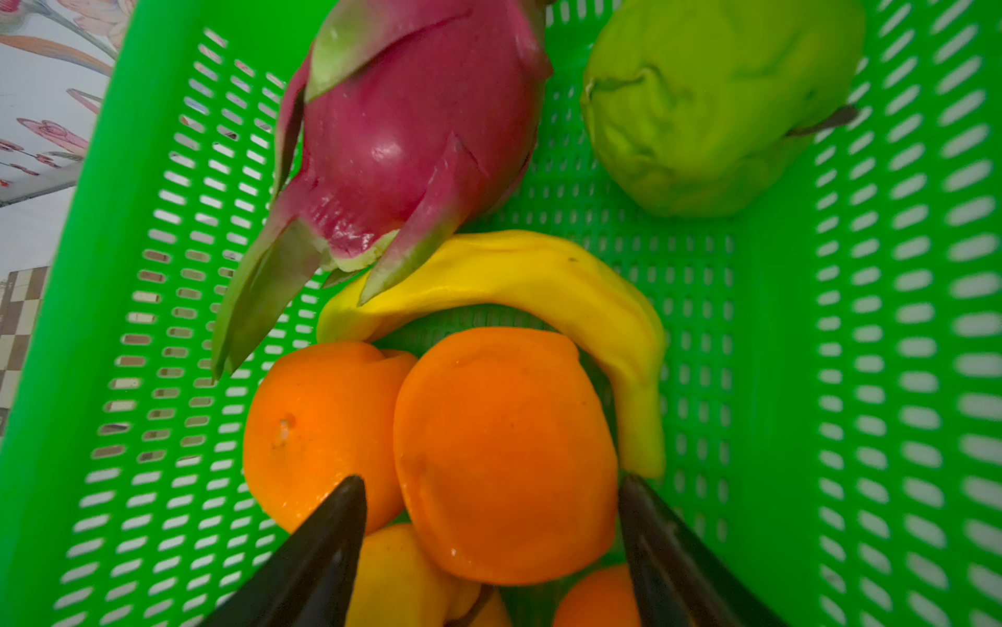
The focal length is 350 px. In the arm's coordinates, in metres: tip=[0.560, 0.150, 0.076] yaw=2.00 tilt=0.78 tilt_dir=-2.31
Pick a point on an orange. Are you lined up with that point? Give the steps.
Orange: at (504, 451)
Going straight down, the gripper lands at: (490, 491)
Error right in the picture ≈ 0.004 m
Error up in the picture ≈ 0.010 m
Picture right, in the arm's axes = (cos(yaw), sin(yaw)) = (cos(2.00), sin(2.00)) = (-0.416, 0.909)
Picture up, in the arm's axes = (-sin(yaw), cos(yaw)) = (-0.909, -0.416)
Move = error right * picture right + error up * picture up = 0.004 * (-0.416, 0.909) + 0.010 * (-0.909, -0.416) = (-0.011, -0.001) m
Goal = tip + move = (0.560, 0.150) + (-0.011, -0.001) = (0.549, 0.149) m
Distance to move = sqrt((-0.011)^2 + (-0.001)^2) = 0.011 m
Lined up (within 0.02 m)? 0.011 < 0.02, so yes
